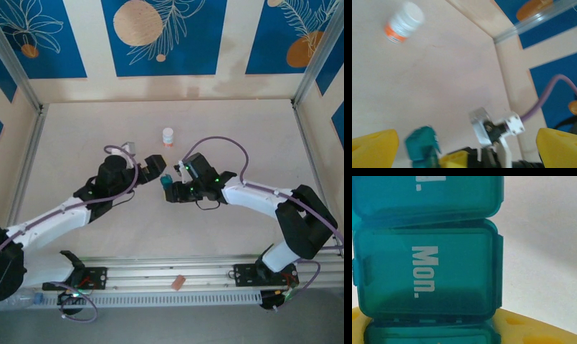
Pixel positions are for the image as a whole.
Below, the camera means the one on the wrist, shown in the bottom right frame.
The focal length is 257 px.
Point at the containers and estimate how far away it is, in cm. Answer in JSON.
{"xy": [427, 268], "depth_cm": 6.6}
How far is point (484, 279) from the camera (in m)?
0.07
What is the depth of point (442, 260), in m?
0.07
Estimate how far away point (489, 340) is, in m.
0.07
